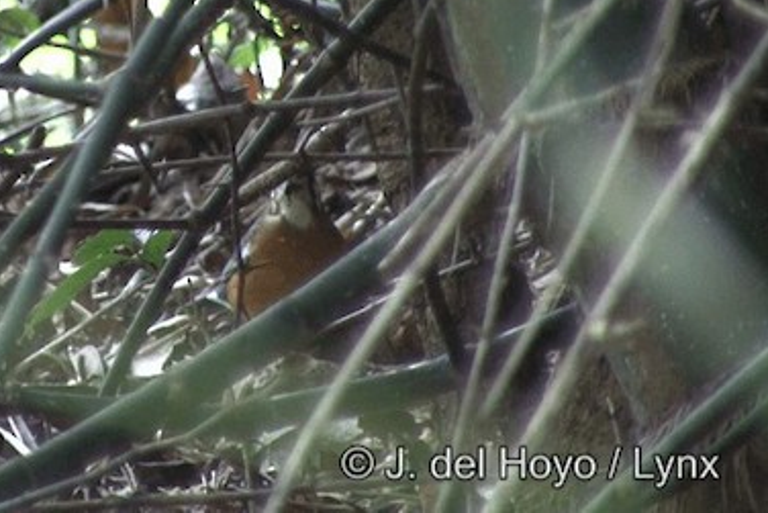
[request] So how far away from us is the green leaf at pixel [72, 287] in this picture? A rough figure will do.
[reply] 1.8 metres
